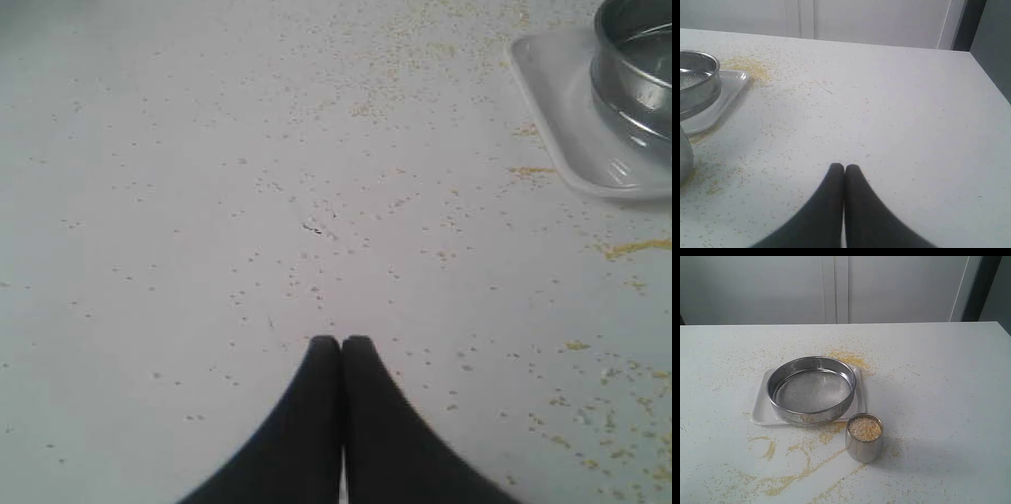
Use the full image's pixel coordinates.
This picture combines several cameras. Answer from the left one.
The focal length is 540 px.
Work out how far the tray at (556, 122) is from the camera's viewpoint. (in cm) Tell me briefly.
The tray at (556, 122) is at a depth of 36.6cm.
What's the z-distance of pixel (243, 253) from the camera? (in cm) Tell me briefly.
The camera is separated from pixel (243, 253) by 31.7cm.
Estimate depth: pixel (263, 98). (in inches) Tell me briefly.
Pixel (263, 98) sits 16.9in from the camera.
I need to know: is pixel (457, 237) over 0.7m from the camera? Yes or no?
No
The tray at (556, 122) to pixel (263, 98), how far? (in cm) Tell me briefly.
The distance from the tray at (556, 122) to pixel (263, 98) is 21.8cm.
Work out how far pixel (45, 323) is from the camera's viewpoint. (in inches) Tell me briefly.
The z-distance from the camera to pixel (45, 323) is 11.7in.
